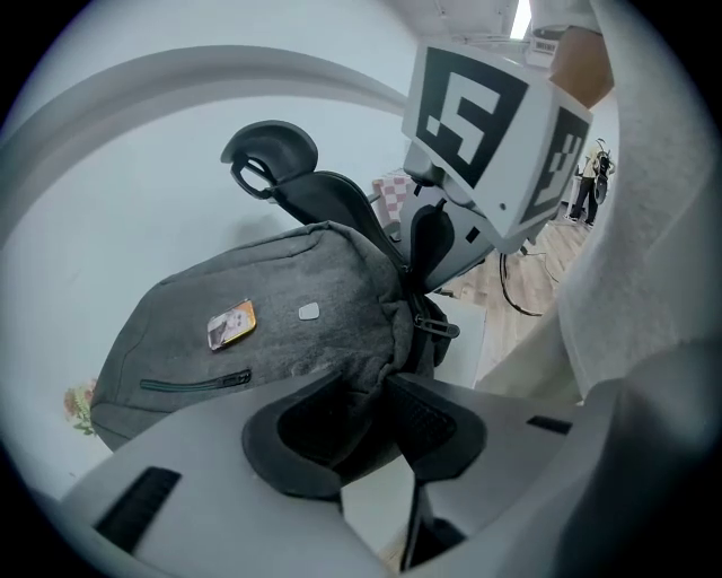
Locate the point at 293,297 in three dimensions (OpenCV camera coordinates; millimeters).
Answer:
(-69, 9, 165)

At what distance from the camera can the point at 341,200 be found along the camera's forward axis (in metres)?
0.29

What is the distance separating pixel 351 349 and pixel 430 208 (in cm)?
13.2

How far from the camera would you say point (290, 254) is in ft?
0.66

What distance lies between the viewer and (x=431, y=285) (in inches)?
6.13

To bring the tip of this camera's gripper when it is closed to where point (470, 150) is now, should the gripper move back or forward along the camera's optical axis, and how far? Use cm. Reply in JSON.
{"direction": "back", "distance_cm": 5.8}

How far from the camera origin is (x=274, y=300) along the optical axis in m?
0.17

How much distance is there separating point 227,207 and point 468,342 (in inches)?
31.47

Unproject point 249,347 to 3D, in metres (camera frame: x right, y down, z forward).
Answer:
(-0.113, 0.059, 0.148)

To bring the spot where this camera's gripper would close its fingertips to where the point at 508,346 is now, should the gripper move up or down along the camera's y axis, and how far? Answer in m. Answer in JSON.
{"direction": "down", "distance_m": 0.286}

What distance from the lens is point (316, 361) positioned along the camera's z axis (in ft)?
0.41

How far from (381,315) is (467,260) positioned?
3.22 inches

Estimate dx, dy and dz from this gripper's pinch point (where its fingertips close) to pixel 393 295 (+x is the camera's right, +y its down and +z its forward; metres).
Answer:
(0.019, -0.048, 0.034)

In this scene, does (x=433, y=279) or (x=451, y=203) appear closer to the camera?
(x=451, y=203)

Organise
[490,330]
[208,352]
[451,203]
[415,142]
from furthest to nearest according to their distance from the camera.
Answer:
[490,330] > [208,352] > [451,203] > [415,142]

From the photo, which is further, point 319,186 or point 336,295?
point 319,186

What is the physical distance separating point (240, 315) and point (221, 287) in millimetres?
59

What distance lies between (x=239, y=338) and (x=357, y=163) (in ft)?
4.30

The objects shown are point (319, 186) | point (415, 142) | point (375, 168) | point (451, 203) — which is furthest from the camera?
point (375, 168)

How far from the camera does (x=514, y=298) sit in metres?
0.97

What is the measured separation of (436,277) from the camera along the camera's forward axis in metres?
0.15

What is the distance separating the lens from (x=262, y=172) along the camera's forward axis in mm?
343

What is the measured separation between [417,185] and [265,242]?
0.671ft

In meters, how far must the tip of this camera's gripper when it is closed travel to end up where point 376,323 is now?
0.04

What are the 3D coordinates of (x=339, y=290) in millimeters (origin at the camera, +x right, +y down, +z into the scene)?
(-22, 2, 161)

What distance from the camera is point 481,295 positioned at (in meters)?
1.06

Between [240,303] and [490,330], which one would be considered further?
[490,330]
